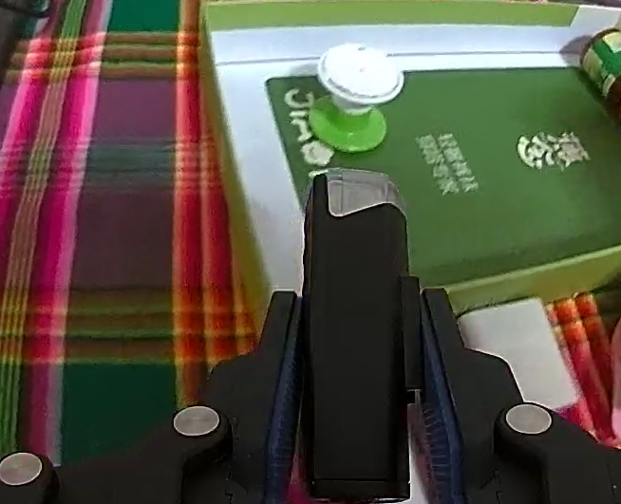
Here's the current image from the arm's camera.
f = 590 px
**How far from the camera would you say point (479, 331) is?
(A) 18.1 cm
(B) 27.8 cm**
A

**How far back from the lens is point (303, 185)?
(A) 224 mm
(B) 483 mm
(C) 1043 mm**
A

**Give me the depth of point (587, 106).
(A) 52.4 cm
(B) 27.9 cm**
B

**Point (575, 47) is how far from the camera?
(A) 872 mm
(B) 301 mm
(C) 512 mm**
B

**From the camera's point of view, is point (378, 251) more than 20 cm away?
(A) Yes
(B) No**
B

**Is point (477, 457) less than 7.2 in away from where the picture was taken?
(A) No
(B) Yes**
B

